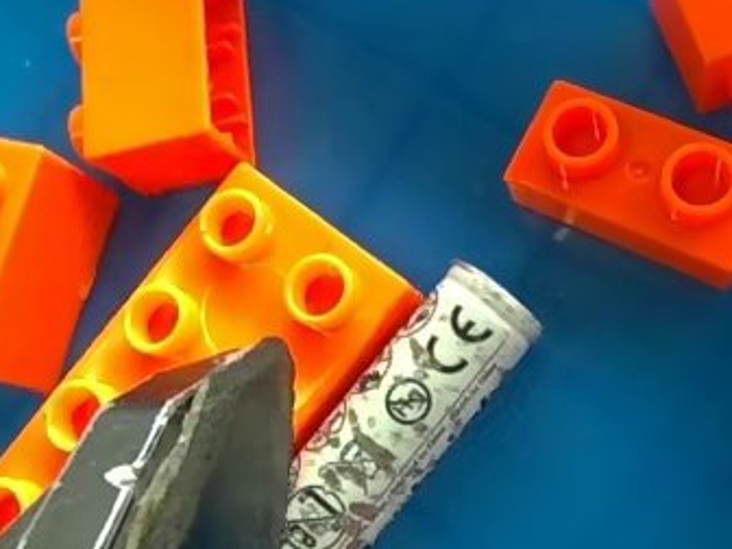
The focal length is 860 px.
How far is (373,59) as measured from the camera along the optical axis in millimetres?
124

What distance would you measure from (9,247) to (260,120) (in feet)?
0.125

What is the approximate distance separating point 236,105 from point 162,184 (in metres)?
0.016

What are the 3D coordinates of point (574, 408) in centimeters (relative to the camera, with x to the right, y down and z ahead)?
(2.6, 1.7, 10.5)

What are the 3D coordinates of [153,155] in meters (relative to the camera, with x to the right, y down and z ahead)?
(-0.028, -0.016, 0.119)

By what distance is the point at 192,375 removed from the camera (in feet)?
0.286

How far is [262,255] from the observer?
113 millimetres

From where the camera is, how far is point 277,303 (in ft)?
0.365

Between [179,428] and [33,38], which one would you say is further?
[33,38]

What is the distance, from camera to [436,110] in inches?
4.69

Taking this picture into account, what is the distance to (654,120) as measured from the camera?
0.331 ft

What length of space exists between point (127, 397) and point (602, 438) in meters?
0.056

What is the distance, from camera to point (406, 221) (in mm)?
116

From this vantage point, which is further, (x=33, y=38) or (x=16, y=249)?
(x=33, y=38)

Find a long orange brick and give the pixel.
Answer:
[192, 349]

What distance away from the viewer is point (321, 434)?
10.6 centimetres

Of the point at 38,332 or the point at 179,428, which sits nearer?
the point at 179,428
